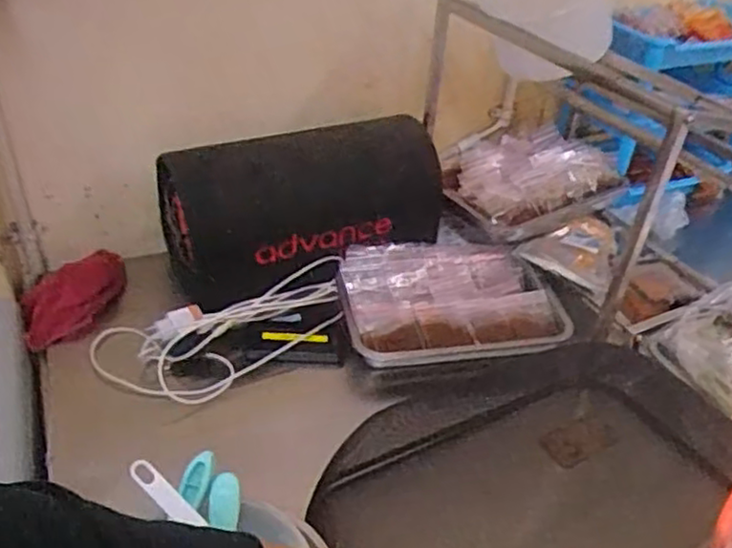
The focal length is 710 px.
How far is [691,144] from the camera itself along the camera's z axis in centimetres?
106.4

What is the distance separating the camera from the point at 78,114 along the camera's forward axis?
3.473ft

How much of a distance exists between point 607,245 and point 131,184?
0.774 m

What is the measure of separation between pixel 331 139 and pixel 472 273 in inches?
12.52

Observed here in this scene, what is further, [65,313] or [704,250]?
[704,250]

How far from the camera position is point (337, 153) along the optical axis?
1.175m

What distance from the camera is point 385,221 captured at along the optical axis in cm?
107.9

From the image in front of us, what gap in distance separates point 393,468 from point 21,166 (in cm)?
69.1

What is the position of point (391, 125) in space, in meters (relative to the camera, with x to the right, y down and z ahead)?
(0.042, -0.244, 1.162)

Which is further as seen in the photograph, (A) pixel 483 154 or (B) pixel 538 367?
(A) pixel 483 154

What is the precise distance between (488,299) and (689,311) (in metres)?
0.275

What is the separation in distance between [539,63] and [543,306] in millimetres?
357

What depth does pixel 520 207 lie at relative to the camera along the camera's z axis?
1.132 m

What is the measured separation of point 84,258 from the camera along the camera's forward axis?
1.112 m

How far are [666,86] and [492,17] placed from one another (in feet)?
0.968

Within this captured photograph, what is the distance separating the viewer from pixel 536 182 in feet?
3.775

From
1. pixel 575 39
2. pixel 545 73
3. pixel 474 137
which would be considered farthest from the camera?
pixel 474 137

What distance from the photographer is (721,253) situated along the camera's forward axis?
1302 millimetres

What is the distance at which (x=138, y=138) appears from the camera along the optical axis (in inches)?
43.14

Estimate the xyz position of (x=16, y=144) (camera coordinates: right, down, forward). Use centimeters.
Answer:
(-50.1, -18.6, 101.6)

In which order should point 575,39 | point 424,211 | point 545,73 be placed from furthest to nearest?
point 424,211 → point 545,73 → point 575,39

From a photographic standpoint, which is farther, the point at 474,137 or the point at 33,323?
the point at 474,137

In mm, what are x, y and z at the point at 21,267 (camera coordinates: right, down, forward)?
(-539, -10, 1107)
